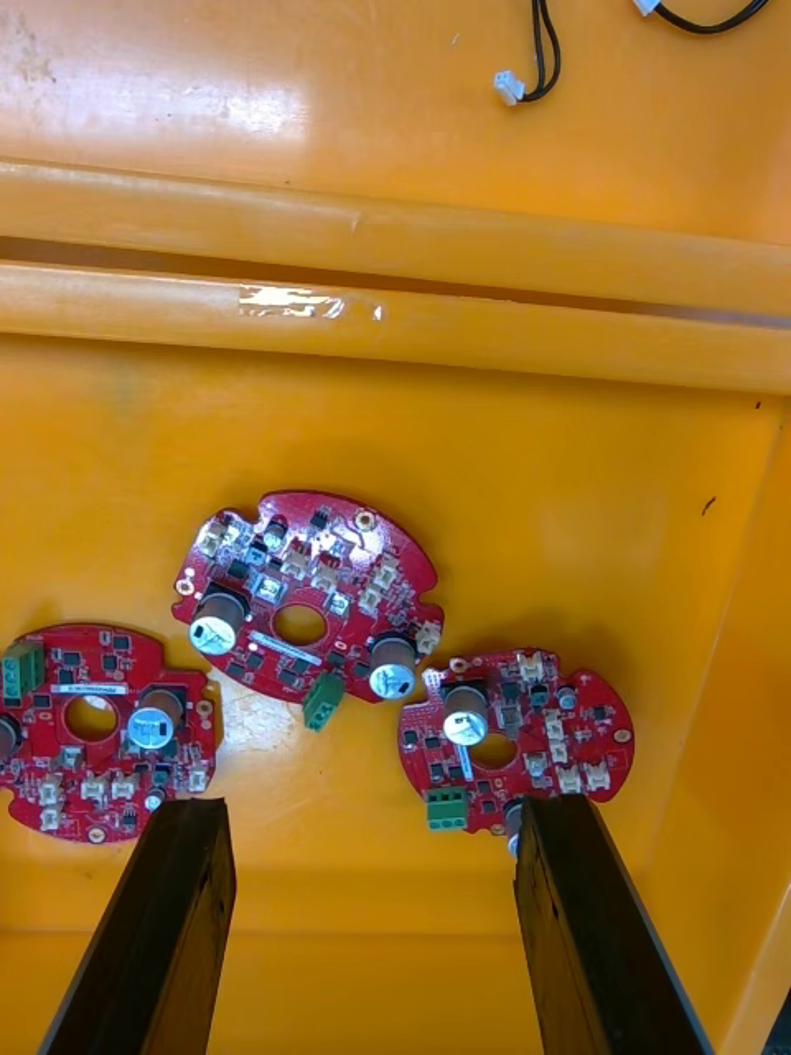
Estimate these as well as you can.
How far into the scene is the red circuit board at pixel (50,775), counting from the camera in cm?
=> 24.6cm
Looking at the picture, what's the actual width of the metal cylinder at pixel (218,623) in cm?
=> 1.5cm
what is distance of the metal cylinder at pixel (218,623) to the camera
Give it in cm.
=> 21.4cm
